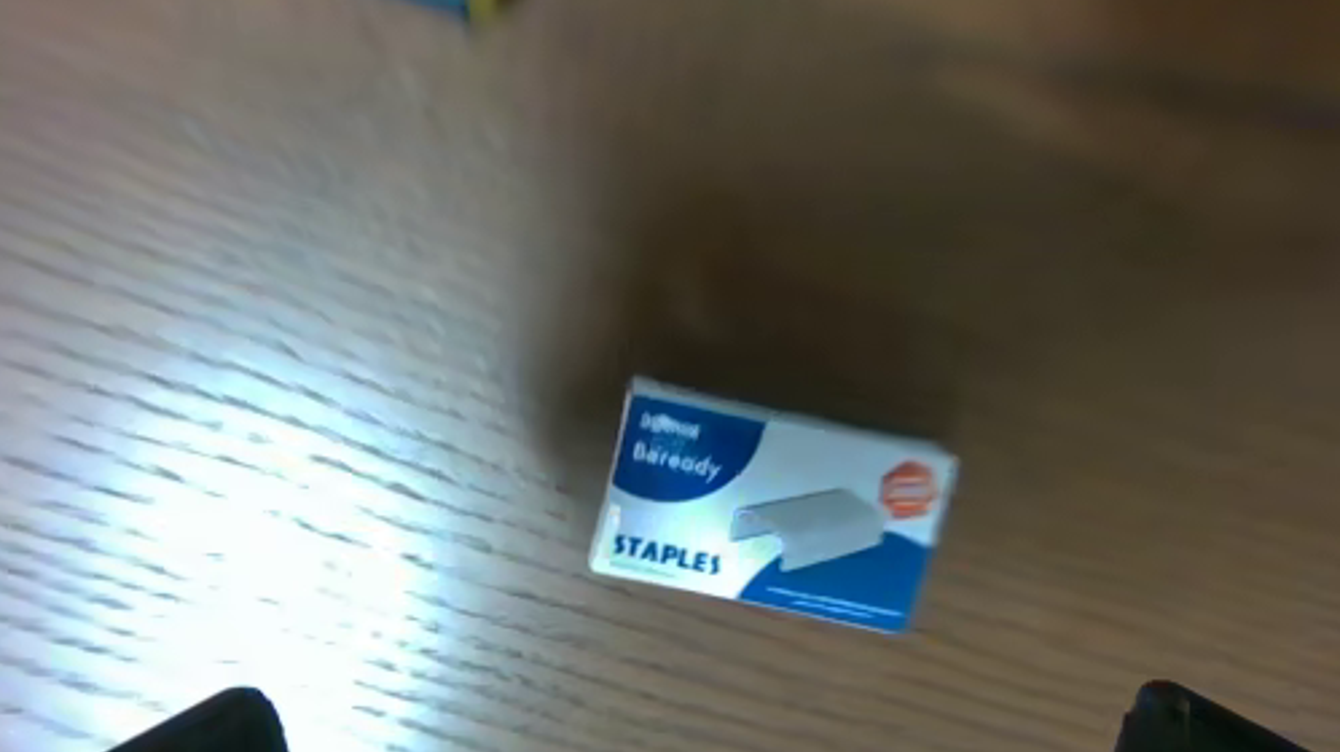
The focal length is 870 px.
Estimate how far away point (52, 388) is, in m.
0.138
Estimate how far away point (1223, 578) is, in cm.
15.7
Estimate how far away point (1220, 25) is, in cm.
13.4
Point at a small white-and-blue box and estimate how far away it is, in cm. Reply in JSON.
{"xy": [777, 508], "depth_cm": 13.2}
